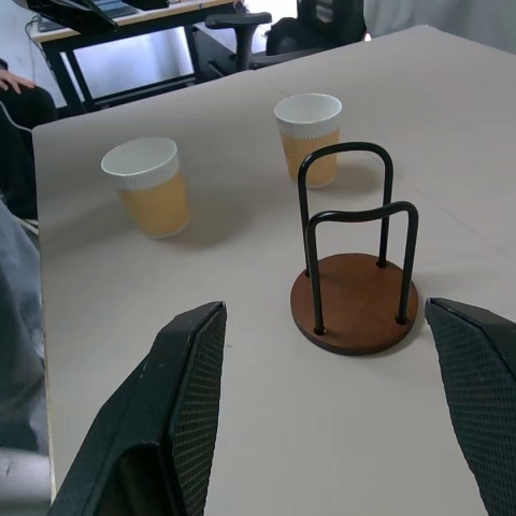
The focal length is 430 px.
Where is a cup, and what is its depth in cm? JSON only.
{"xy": [160, 212], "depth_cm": 40.0}
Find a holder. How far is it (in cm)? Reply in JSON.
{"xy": [358, 284], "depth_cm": 33.1}
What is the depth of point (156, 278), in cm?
37.0
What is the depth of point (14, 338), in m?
0.699
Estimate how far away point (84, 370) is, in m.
0.311
